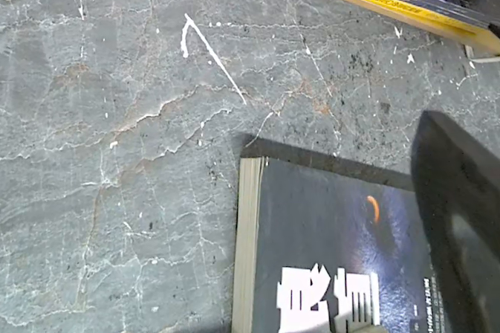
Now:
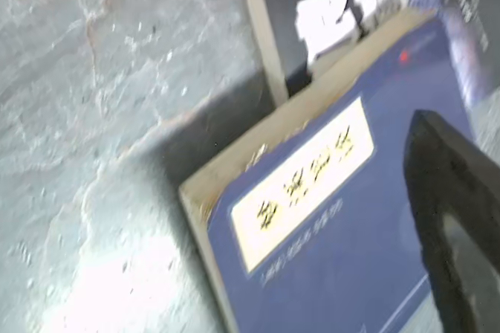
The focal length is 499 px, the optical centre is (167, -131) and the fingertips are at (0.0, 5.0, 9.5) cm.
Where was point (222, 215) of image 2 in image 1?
out of view
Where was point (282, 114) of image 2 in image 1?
out of view
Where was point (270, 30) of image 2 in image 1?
[252, 284]
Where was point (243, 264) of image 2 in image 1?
out of view
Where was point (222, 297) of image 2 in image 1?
out of view
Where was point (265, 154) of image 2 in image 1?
out of view
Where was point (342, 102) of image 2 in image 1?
out of view
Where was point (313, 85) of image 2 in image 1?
out of view
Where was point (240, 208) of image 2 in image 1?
out of view
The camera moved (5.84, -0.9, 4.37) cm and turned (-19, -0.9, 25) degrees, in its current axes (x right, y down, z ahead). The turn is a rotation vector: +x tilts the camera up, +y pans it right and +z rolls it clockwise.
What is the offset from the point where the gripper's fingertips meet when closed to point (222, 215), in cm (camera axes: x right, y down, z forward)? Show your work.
Match in image 1: out of view, so can't triangulate
Estimated depth ≈ 22.0 cm
Right of the camera ≈ 2.4 cm
Down from the camera ≈ 14.3 cm
From the fingertips = (right, down, depth) - fingertips = (2.4, 14.3, 22.0) - (0.0, 5.0, 9.5) = (2.4, 9.3, 12.5) cm
Would the fingertips close on that exact spot? no
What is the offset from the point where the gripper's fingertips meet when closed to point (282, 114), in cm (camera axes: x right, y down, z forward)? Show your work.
Match in image 1: out of view, so can't triangulate
Estimated depth ≈ 25.8 cm
Right of the camera ≈ 5.9 cm
Down from the camera ≈ 11.9 cm
From the fingertips = (right, down, depth) - fingertips = (5.9, 11.9, 25.8) - (0.0, 5.0, 9.5) = (5.9, 6.9, 16.3) cm
Would the fingertips close on that exact spot? no
